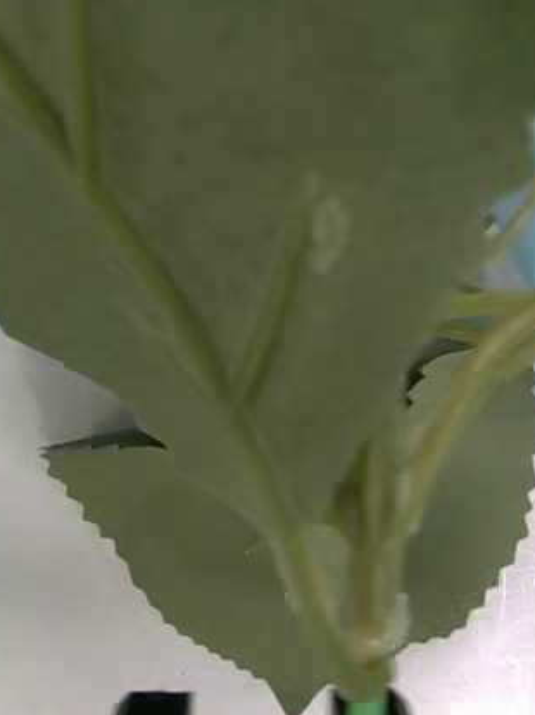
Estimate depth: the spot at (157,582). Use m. 0.139
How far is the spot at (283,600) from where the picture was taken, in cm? 13.6
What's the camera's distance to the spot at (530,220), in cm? 8.9
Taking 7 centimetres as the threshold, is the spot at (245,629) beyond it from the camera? Yes.
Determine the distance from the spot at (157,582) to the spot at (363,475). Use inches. 2.5
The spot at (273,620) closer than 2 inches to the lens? No.
